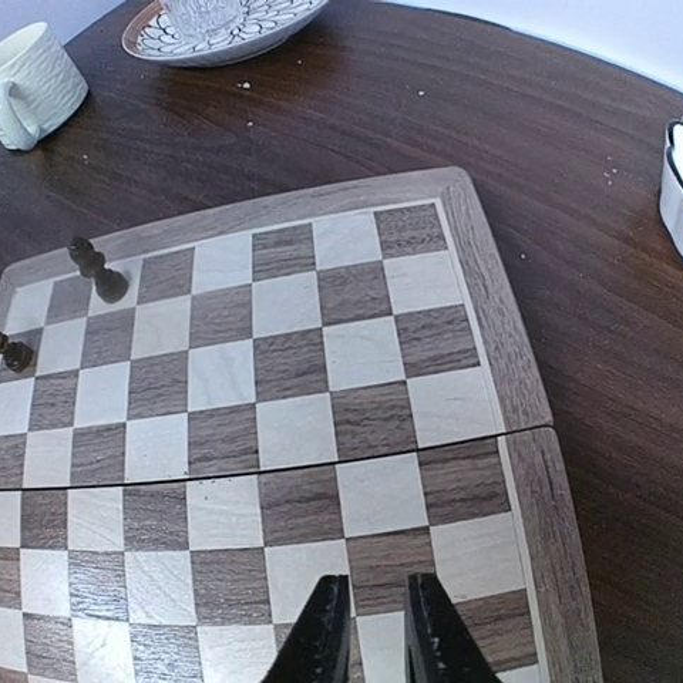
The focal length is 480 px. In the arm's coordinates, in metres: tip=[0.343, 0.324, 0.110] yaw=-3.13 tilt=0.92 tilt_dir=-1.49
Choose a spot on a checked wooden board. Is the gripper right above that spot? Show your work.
Checked wooden board: pixel (308, 399)
Where the gripper would land: (396, 590)
Offset right in the picture ~ -0.033 m
Offset up in the picture ~ 0.074 m
Picture right, in the arm's axes = (cos(yaw), sin(yaw)) = (cos(-3.13), sin(-3.13)) = (-1.000, -0.012)
Picture up, in the arm's axes = (-sin(yaw), cos(yaw)) = (0.012, -1.000)
Move = offset right * picture right + offset up * picture up = -0.033 * (-1.000, -0.012) + 0.074 * (0.012, -1.000) = (0.034, -0.074) m
Goal = tip + move = (0.343, 0.324) + (0.034, -0.074) = (0.377, 0.250) m
Distance to move = sqrt(0.034**2 + (-0.074)**2) = 0.081 m
Lined up (within 0.02 m)? 0.081 >= 0.02, so no
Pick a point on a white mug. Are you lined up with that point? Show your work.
White mug: pixel (26, 84)
Where the gripper would land: (396, 590)
Offset right in the picture ~ -0.293 m
Offset up in the picture ~ 0.338 m
Picture right, in the arm's axes = (cos(yaw), sin(yaw)) = (cos(-3.13), sin(-3.13)) = (-1.000, -0.012)
Picture up, in the arm's axes = (-sin(yaw), cos(yaw)) = (0.012, -1.000)
Move = offset right * picture right + offset up * picture up = -0.293 * (-1.000, -0.012) + 0.338 * (0.012, -1.000) = (0.297, -0.334) m
Goal = tip + move = (0.343, 0.324) + (0.297, -0.334) = (0.640, -0.010) m
Distance to move = sqrt(0.297**2 + (-0.334)**2) = 0.447 m
Lined up (within 0.02 m)? 0.447 >= 0.02, so no
